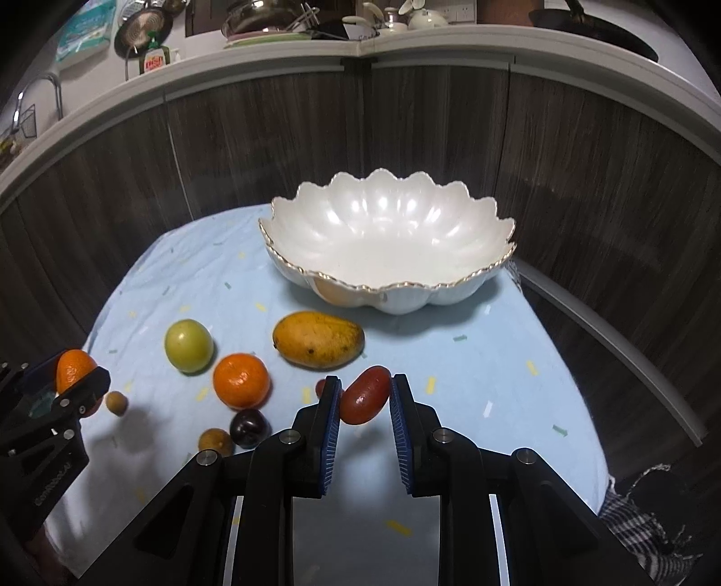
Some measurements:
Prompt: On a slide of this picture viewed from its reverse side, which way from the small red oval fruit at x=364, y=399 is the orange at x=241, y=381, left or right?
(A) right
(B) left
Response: A

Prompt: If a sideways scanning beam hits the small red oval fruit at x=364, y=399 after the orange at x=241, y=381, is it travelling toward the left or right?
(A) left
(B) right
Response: B

